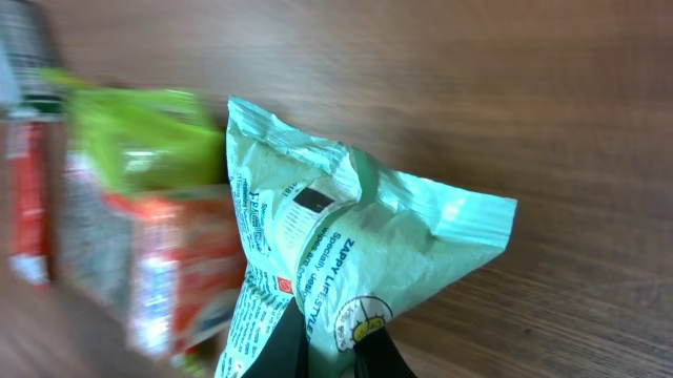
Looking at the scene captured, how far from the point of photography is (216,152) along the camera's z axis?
16.7 centimetres

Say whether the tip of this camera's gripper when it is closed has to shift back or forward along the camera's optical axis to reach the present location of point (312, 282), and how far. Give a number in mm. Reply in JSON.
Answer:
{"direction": "back", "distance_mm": 23}

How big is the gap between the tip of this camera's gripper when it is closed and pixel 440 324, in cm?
7.1

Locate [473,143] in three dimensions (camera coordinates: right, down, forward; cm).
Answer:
(5.4, -1.7, 13.1)

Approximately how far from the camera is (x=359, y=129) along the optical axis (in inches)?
5.96

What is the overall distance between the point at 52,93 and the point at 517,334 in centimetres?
32.1

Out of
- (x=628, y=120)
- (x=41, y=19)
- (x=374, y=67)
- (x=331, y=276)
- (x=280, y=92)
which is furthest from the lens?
(x=41, y=19)

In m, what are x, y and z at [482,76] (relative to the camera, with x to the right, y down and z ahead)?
(0.056, -0.042, 0.127)

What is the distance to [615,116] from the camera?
111 mm

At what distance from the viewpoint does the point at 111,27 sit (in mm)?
223

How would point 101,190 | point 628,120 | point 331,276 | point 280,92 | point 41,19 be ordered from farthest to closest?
point 41,19 → point 101,190 → point 280,92 → point 628,120 → point 331,276

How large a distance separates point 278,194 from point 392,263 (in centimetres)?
3.5

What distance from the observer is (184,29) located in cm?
19.3

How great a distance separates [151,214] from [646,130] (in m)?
0.181

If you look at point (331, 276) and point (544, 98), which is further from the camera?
point (544, 98)

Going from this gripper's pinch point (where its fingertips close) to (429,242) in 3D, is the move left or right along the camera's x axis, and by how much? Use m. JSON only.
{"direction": "right", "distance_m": 0.021}

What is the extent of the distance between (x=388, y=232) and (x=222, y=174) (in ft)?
0.421

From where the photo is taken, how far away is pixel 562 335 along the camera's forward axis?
124 millimetres

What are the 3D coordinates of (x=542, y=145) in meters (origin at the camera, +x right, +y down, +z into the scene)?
(0.074, -0.015, 0.121)

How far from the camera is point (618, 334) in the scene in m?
0.116

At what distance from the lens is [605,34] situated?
0.110 m

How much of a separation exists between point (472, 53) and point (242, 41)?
113 millimetres

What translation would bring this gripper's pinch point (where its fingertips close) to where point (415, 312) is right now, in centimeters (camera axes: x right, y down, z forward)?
(3.6, 2.0, 5.4)

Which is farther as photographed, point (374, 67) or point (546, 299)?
point (374, 67)

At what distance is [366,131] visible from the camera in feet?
0.492

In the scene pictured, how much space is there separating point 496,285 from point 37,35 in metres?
0.347

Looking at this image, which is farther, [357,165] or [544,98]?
[544,98]
